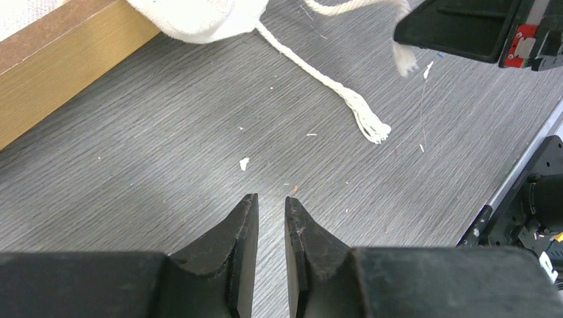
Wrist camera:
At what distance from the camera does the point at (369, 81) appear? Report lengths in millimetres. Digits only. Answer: 306
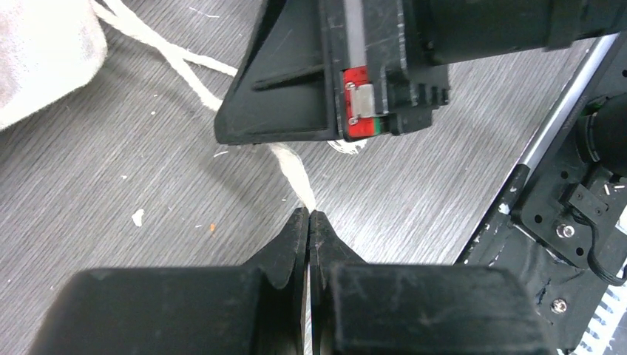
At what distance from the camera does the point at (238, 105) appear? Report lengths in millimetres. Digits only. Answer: 145
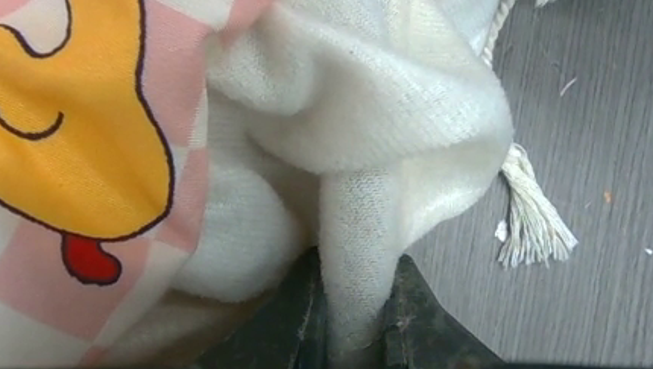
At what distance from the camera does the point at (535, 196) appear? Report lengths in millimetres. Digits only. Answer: 264
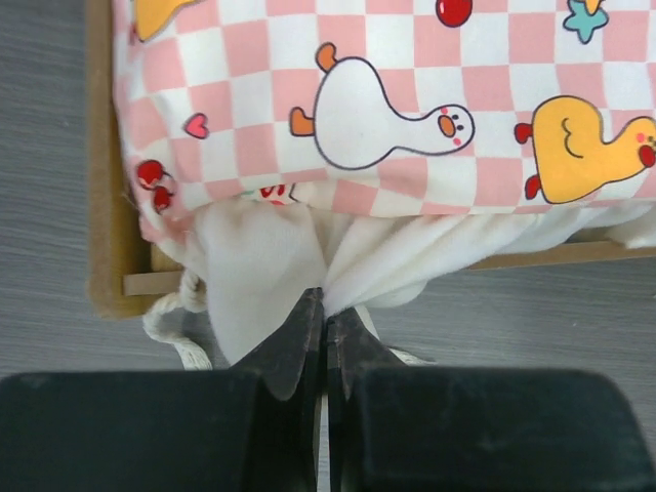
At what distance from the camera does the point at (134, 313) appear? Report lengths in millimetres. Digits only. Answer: 203
